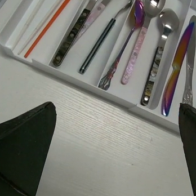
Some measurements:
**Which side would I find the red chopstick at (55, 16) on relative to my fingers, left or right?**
left

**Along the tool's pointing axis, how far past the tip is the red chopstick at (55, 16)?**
approximately 24.9 cm

